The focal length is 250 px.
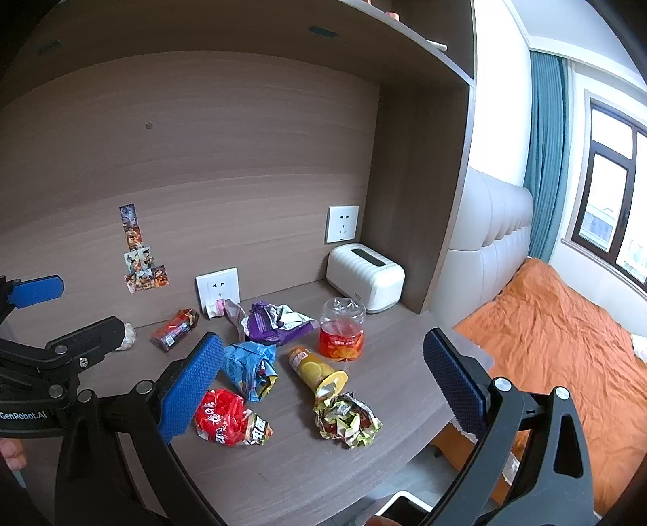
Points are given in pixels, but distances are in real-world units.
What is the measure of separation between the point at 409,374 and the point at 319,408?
18.6 centimetres

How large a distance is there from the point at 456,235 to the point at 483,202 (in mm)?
189

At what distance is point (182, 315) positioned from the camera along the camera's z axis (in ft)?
1.299

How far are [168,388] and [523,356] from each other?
112.7 cm

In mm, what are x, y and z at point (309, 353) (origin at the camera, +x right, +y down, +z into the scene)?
(-17, 134, 364)

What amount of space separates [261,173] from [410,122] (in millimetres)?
328

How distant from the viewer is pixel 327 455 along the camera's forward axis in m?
0.250

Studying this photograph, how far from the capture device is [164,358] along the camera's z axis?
0.351m

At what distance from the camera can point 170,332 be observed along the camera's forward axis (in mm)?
357

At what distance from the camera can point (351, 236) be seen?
61.9 cm

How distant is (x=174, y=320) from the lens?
0.383 meters

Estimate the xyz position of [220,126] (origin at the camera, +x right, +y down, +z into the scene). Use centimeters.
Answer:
(-16.8, -23.2, 34.2)

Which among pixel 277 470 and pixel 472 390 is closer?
pixel 472 390

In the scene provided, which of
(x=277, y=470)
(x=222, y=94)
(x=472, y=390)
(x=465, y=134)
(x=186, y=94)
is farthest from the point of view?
(x=465, y=134)

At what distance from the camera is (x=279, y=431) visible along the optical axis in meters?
0.275

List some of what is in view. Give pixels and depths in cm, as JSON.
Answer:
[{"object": "yellow chip tube", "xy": [318, 368], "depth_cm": 32.9}]

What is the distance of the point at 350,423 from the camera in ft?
0.833

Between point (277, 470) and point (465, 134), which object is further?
point (465, 134)
